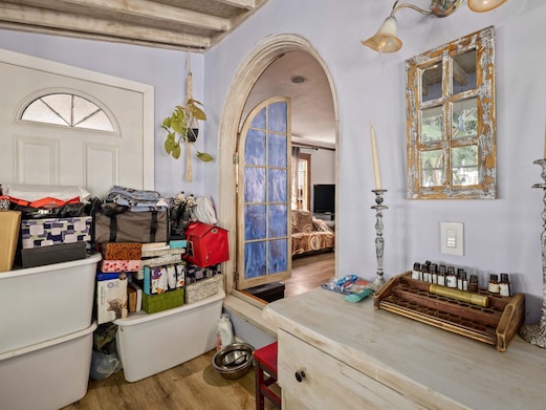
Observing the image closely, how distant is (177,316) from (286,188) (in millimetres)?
1720

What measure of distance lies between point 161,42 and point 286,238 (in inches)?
85.9

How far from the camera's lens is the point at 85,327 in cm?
182

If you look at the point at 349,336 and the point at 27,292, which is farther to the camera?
the point at 27,292

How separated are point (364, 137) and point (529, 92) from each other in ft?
2.05

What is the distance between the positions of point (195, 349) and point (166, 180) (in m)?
1.38

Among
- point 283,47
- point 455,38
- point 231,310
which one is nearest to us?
point 455,38

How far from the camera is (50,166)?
2.10 m

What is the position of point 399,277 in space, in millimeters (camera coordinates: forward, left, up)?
(1071, -478, -270)

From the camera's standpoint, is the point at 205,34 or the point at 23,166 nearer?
the point at 23,166

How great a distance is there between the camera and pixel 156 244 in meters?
2.01

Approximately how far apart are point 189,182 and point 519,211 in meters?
2.36

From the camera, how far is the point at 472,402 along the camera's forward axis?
57 centimetres

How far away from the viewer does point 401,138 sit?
1.22 m

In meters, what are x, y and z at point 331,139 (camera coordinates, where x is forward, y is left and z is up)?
(6.86, -1.42, 1.56)

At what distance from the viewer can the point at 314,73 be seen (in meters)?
3.24

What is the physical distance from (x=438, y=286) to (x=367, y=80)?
958 mm

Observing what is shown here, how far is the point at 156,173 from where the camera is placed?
253 cm

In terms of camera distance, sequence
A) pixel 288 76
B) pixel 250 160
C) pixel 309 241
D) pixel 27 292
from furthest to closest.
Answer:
pixel 309 241 > pixel 288 76 > pixel 250 160 > pixel 27 292

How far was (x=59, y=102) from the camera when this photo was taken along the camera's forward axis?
214cm

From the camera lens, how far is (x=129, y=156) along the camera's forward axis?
94.4 inches

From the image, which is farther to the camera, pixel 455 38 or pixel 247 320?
pixel 247 320

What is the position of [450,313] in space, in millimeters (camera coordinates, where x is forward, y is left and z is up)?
(894, -560, -339)
